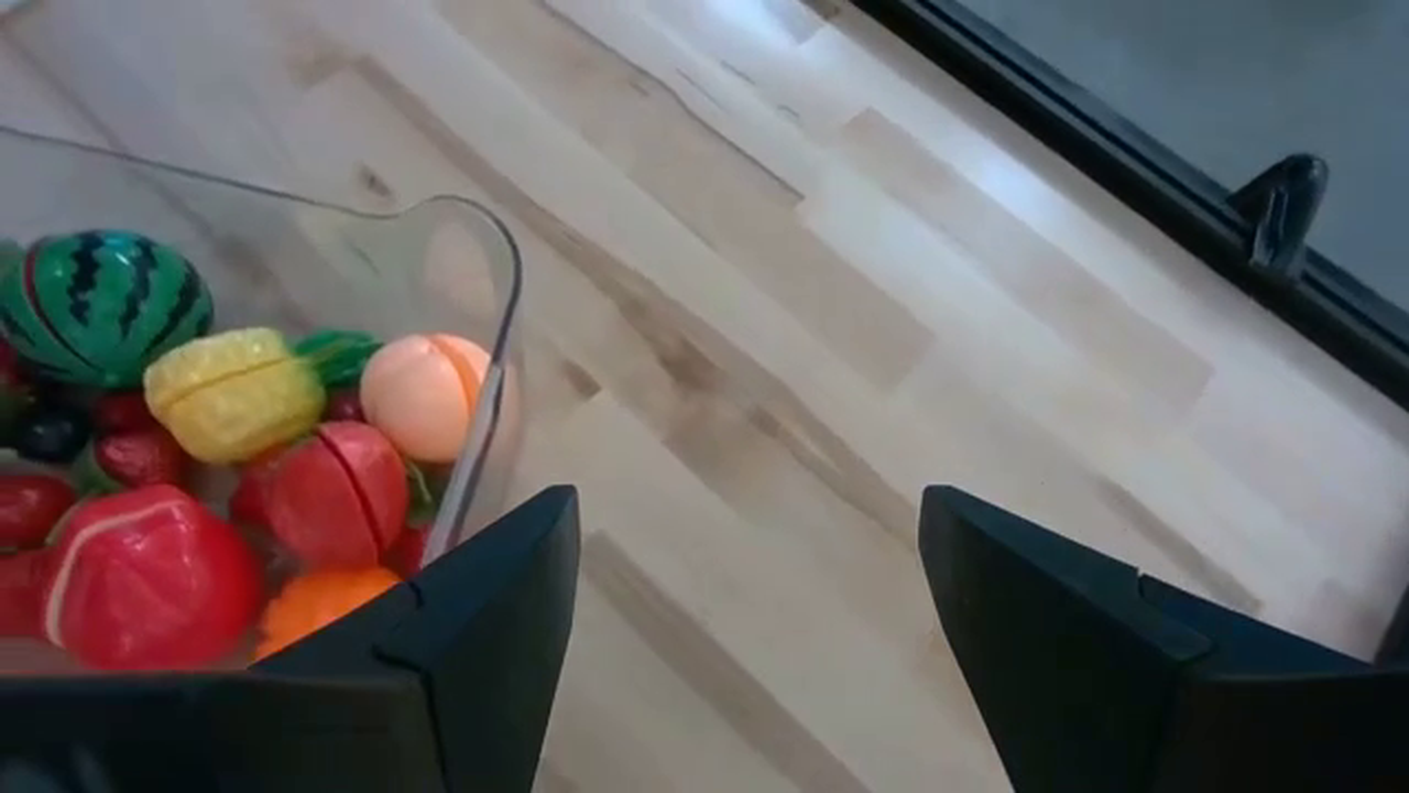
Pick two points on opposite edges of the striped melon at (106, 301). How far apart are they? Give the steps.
Real span: about 5.6 cm
Edge pixels: (106, 232), (106, 386)
Span in the image = 386 - 232 = 154 px
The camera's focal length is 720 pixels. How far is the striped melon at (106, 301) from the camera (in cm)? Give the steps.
Depth = focal length * real span / span in the image = 720 * 5.6 / 154 = 26.2 cm
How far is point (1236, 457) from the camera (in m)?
0.337
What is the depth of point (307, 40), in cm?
37.4
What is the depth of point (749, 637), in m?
0.286
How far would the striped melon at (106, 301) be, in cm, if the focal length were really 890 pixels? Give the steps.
Depth = focal length * real span / span in the image = 890 * 5.6 / 154 = 32.4 cm
